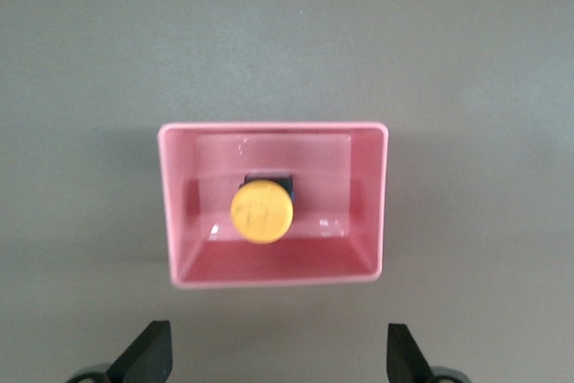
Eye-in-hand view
To center the gripper on the pink tray at [374, 207], go left or right?
Right.

How far past the fingertips, in the pointing direction, is the pink tray at [374, 207]?
0.105 m.

As viewed from the wrist camera, by how much is the pink tray at [374, 207] above or below the gripper's line?
0.042 m up.

